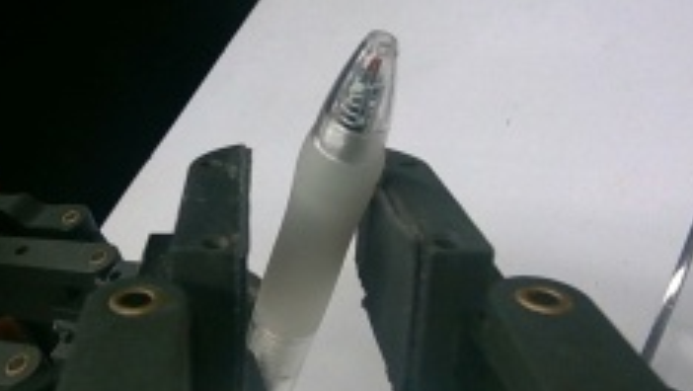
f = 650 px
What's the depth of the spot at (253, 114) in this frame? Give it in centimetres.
49.6 centimetres
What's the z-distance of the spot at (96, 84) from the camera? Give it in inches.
47.3 inches
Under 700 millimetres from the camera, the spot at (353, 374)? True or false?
true
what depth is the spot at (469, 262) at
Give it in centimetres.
7.7 centimetres
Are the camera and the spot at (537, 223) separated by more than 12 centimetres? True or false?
true
